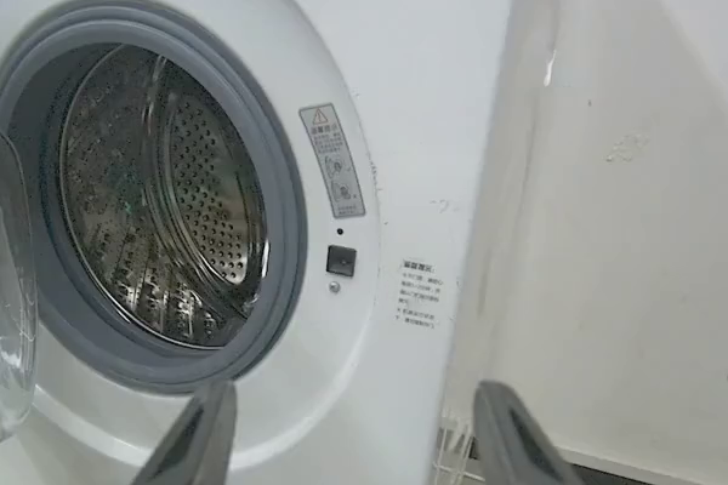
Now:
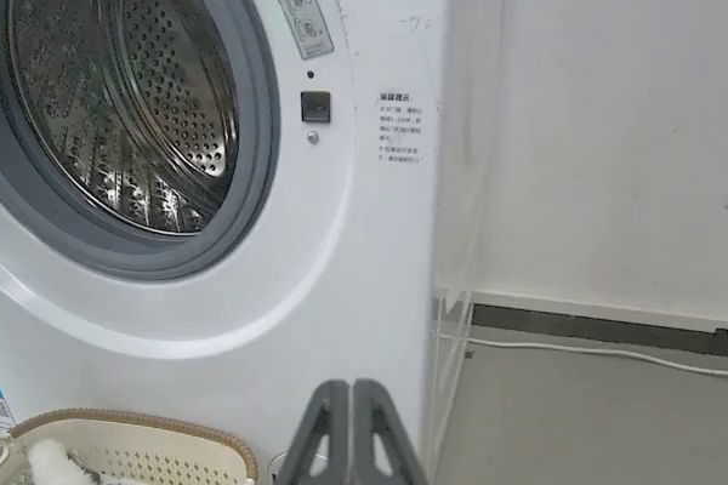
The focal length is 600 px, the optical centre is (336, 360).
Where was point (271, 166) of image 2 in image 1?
[291, 305]
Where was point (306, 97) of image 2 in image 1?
[333, 251]
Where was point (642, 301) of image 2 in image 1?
[641, 458]
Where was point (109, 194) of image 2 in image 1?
[128, 291]
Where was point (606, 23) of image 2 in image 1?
[623, 195]
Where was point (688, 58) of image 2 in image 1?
[699, 237]
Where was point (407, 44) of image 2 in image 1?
[435, 221]
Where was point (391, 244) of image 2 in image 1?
[398, 398]
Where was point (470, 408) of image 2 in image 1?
out of view
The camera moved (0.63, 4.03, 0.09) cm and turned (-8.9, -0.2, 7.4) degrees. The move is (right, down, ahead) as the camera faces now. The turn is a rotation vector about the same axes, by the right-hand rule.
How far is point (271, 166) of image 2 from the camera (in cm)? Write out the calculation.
Match in image 1: (291, 305)
Lens distortion: small
Corrected for the turn = (291, 305) rotated by (8.9, 0.2, -7.4) degrees = (279, 216)
Parallax in y = 216 - 166 = 50 px
Pixels from centre = 216 - 360 = -144 px
Depth = (focal length × move down - pixels from centre × move ahead) / parallax = (600 × 4.03 - (-144) × 0.09) / 50 = (2418 - (-12.96)) / 50 = 2430.96 / 50 = 48.6 cm
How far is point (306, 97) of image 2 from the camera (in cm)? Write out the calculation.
Match in image 1: (333, 251)
Lens distortion: small
Corrected for the turn = (333, 251) rotated by (8.9, 0.2, -7.4) degrees = (314, 153)
Parallax in y = 153 - 97 = 56 px
Pixels from centre = 153 - 360 = -207 px
Depth = (focal length × move down - pixels from centre × move ahead) / parallax = (600 × 4.03 - (-207) × 0.09) / 56 = (2418 - (-18.63)) / 56 = 2436.63 / 56 = 43.5 cm
